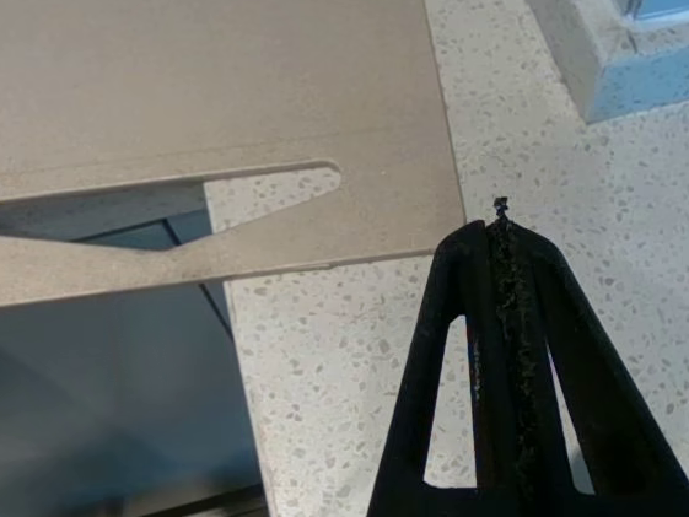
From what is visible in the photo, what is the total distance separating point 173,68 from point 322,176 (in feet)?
0.29

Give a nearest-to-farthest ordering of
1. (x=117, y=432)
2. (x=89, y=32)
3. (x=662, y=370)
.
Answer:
(x=662, y=370) → (x=89, y=32) → (x=117, y=432)

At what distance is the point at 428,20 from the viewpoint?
37.7cm

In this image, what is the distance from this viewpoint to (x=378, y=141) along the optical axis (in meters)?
0.35

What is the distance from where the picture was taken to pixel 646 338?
0.30 metres

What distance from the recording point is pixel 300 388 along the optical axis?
30.7cm

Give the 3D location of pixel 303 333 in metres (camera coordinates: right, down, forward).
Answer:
(-0.015, 0.030, 0.317)

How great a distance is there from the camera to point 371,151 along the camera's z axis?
349 mm

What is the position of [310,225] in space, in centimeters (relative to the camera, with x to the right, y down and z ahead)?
(-1.4, -1.4, 33.6)

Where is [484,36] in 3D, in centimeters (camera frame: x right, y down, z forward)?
(6.6, -10.5, 37.2)

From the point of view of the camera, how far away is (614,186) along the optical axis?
335 mm

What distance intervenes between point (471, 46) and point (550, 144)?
0.207ft

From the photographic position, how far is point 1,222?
356 mm

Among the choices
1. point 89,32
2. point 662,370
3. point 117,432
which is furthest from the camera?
point 117,432

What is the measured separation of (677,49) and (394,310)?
0.16 m

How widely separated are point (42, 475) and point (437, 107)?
60.7 centimetres

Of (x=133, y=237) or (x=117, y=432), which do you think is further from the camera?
(x=117, y=432)

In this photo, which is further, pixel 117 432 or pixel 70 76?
pixel 117 432

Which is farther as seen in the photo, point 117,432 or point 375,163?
point 117,432

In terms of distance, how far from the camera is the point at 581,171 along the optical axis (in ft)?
1.11

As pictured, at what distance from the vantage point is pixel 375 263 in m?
0.33

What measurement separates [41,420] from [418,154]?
0.44m

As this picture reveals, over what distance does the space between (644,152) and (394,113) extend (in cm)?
11.2
